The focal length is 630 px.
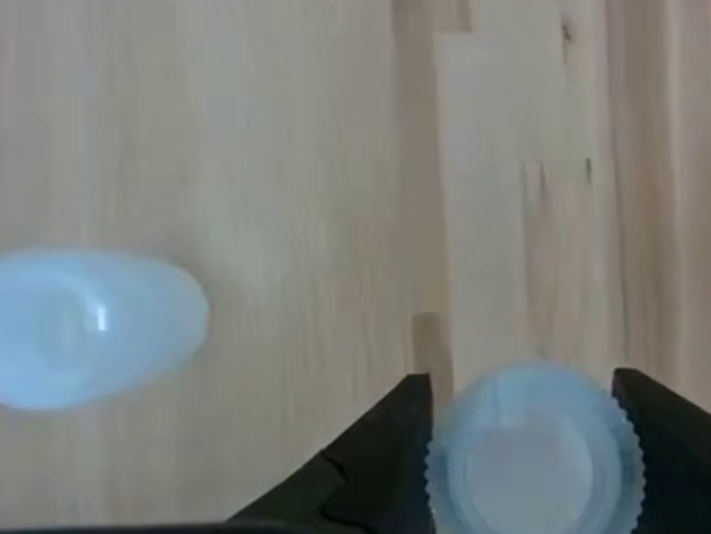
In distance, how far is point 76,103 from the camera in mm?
188

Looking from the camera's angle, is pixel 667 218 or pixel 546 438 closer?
pixel 546 438

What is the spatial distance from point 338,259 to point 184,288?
42 mm

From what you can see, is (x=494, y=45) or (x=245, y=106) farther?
(x=494, y=45)

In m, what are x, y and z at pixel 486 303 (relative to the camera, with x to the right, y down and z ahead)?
(0.071, 0.020, 0.328)

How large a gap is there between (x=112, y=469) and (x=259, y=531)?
164mm

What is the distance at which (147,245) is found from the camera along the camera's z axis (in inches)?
7.35

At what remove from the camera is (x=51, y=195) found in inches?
7.39

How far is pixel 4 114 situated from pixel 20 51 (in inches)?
0.70

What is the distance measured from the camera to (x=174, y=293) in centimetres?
17.3

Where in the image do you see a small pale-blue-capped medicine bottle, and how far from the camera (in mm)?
(532, 502), 79 mm

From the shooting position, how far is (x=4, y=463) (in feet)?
0.613

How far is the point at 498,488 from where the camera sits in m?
0.081

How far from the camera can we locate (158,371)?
6.72 inches

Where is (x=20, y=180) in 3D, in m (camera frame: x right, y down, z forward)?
(-0.090, -0.023, 0.188)

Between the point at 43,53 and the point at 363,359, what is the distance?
4.79 inches

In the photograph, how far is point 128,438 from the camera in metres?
0.186

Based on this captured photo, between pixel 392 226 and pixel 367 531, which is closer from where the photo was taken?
pixel 367 531
